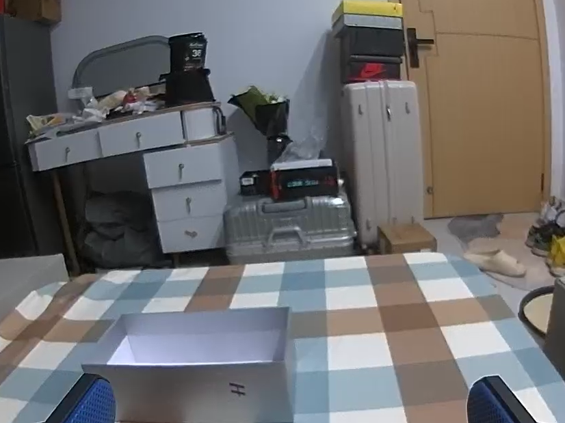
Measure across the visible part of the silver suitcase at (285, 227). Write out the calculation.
True size ≈ 46.9 cm
Endpoints: (225, 231), (353, 223)
Size in the image = √((353 − 225)² + (231 − 223)²) = 128 px
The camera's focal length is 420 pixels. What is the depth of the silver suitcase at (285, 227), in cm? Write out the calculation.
Distance = focal length × true size ÷ size in the image = 420 × 46.9 ÷ 128 = 153.9 cm
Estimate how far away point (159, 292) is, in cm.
61.4
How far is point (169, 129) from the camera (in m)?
1.637
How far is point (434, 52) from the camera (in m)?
1.911
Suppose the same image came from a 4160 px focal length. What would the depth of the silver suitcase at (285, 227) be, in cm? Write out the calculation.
Distance = focal length × true size ÷ size in the image = 4160 × 46.9 ÷ 128 = 1524.2 cm
